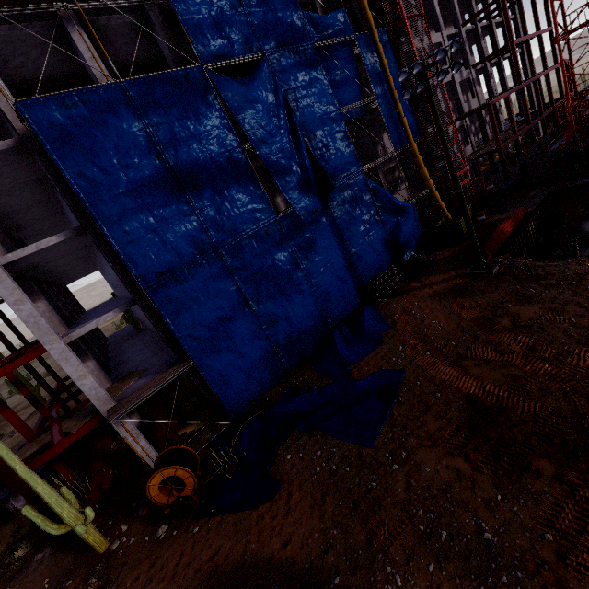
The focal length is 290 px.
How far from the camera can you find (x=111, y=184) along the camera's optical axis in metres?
12.4

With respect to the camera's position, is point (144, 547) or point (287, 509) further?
point (144, 547)

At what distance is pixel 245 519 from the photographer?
1005 centimetres

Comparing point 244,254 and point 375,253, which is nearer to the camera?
point 244,254

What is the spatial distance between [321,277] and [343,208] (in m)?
4.96

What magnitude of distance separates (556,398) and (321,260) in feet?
41.0

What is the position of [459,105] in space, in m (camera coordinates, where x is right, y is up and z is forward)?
(17.31, 19.82, 30.86)

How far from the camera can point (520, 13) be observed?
2998 centimetres

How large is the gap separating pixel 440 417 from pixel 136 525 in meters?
12.8

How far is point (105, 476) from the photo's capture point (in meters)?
15.1

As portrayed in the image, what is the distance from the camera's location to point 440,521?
7.51 metres

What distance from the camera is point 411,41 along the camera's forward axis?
70.8 feet

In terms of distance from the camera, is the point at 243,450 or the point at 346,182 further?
the point at 346,182

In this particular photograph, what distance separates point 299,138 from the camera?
16.9 m

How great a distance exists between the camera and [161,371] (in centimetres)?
1570

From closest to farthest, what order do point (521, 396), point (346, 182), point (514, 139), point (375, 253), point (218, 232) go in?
1. point (521, 396)
2. point (218, 232)
3. point (346, 182)
4. point (375, 253)
5. point (514, 139)

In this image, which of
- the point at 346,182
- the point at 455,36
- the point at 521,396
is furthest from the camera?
the point at 455,36

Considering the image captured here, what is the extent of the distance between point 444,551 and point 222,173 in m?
16.3

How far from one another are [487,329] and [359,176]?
12799mm

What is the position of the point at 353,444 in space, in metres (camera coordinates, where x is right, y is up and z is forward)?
(2.16, -5.44, 10.72)

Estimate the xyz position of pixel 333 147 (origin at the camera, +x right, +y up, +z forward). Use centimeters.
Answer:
(251, 943, 1892)

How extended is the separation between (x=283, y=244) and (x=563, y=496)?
47.1ft

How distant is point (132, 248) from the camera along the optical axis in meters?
12.8
